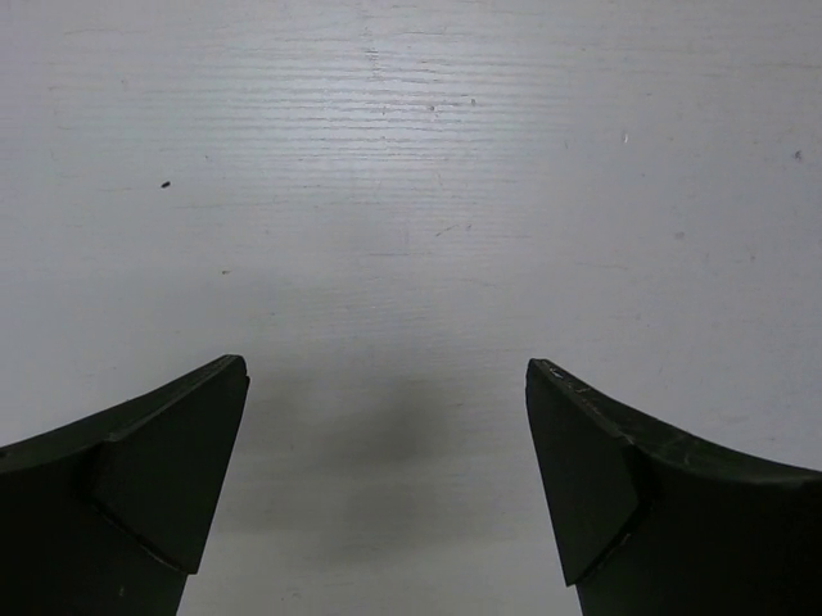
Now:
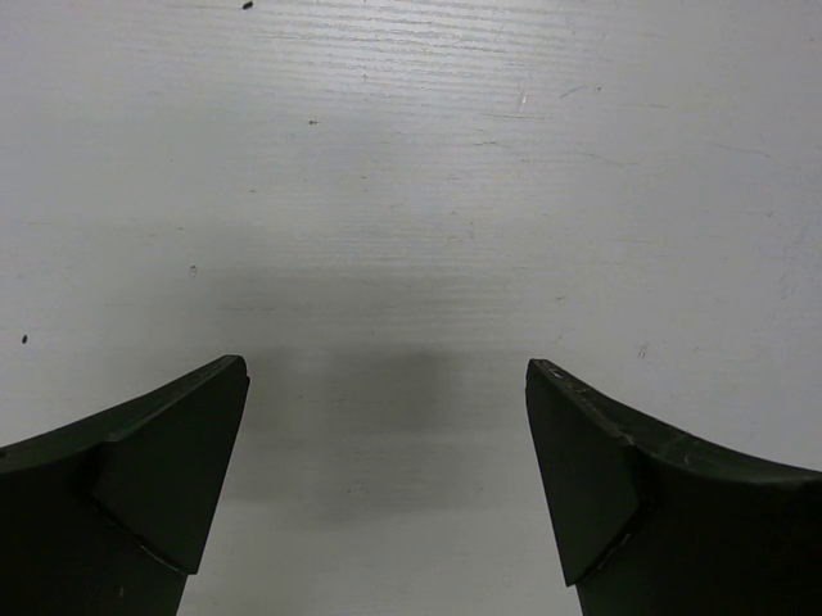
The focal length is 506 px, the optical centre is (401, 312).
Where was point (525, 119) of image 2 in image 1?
[408, 256]
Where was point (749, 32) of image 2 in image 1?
[588, 173]
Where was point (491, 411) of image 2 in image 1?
[409, 511]
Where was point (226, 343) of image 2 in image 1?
hidden
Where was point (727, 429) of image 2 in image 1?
hidden
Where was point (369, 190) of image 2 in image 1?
[278, 325]
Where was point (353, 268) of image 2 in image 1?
[270, 392]
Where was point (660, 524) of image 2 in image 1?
on the gripper
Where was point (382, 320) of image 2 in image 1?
[299, 435]
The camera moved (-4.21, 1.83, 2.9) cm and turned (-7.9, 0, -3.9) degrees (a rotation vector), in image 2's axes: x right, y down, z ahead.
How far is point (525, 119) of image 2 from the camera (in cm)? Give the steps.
In image 1: (408, 256)
Lens distortion: small
With the camera's turn undone = (408, 256) rotated by (7.9, 0, 3.9) degrees = (414, 185)
Shift in x = 414 − 525 = -111 px
Pixels from centre = 414 − 401 = 13 px
Depth = (focal length × move right − pixels from centre × move ahead) / shift = (506 × (-4.21) − 13 × 2.9) / (-111) = (-2130.26 − 37.7) / (-111) = -2167.96 / (-111) = 19.5 cm
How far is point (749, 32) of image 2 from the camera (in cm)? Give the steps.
In image 1: (588, 173)
Lens distortion: small
With the camera's turn undone = (588, 173) rotated by (7.9, 0, 3.9) degrees = (609, 109)
Shift in x = 609 − 749 = -140 px
Pixels from centre = 609 − 401 = 208 px
Depth = (focal length × move right − pixels from centre × move ahead) / shift = (506 × (-4.21) − 208 × 2.9) / (-140) = (-2130.26 − 603.2) / (-140) = -2733.46 / (-140) = 19.5 cm
